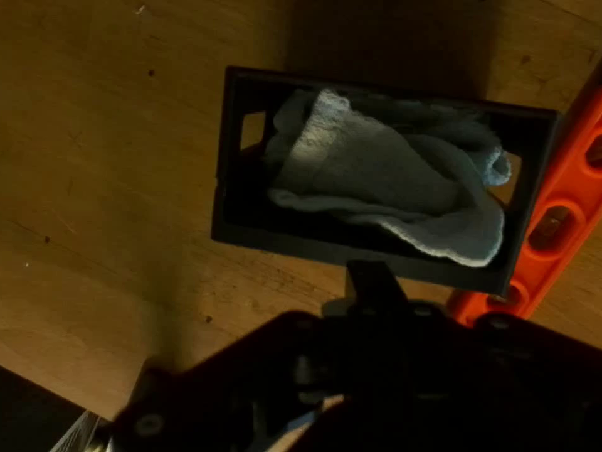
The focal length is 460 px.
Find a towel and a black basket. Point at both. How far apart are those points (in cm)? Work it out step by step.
Towel: at (387, 162), depth: about 21.9 cm
Black basket: at (256, 225), depth: about 21.4 cm
Difference in the image plane: about 6.9 cm
Depth difference = 21.9 - 21.4 = 0.5 cm
Distance = sqrt(difference in the image plane^2 + depth difference^2) = sqrt(6.9^2 + 0.5^2) = 6.9 cm
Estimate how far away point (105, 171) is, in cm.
36.5
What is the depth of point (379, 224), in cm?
20.9
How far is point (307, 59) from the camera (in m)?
0.312
